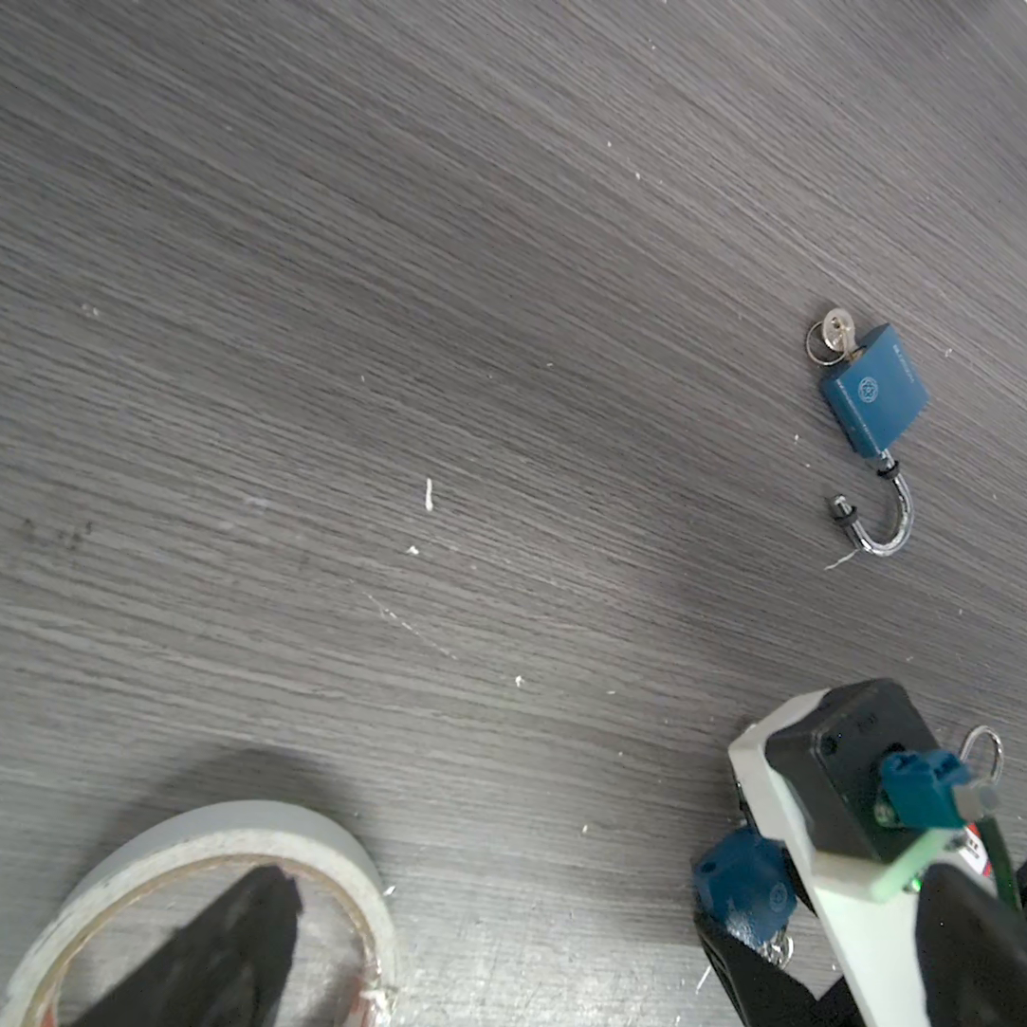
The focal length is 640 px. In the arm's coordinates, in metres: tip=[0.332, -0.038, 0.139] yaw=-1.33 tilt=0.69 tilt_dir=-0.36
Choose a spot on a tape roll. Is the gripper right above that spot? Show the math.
Tape roll: at (105, 881)
Going straight down, the gripper lands at: (425, 742)
Gap right in the image ≈ -0.081 m
Gap up in the image ≈ -0.020 m
Image right, in the arm's axes = (cos(yaw), sin(yaw)) = (cos(-1.33), sin(-1.33)) = (0.238, -0.971)
Image up, in the arm's axes = (-sin(yaw), cos(yaw)) = (0.971, 0.238)
Move = gap right · image right + gap up · image up = -0.081 · (0.238, -0.971) + (-0.020) · (0.971, 0.238) = (-0.039, 0.074) m
Goal = tip + move = (0.332, -0.038) + (-0.039, 0.074) = (0.293, 0.036) m
Distance to move = √((-0.039)² + 0.074²) = 0.084 m
Lined up (within 0.02 m)? 0.084 ≥ 0.02, so no
